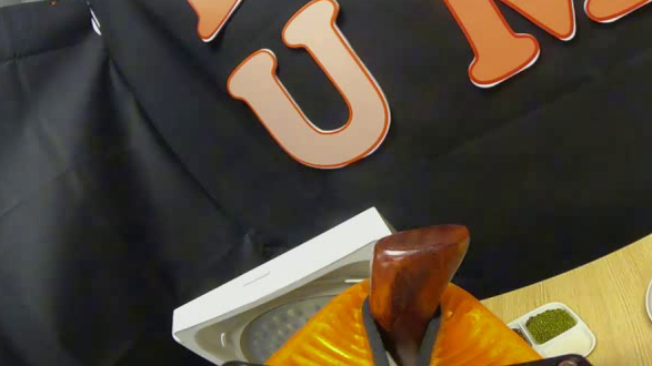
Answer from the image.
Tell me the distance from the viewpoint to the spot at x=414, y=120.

57.8 centimeters from the camera.

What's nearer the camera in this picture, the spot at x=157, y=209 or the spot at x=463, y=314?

The spot at x=463, y=314 is closer.

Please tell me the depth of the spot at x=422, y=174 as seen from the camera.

I'd say 63.1 centimeters.

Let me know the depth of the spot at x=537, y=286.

Estimated at 54.9 centimeters.

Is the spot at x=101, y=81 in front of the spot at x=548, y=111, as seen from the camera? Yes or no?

no

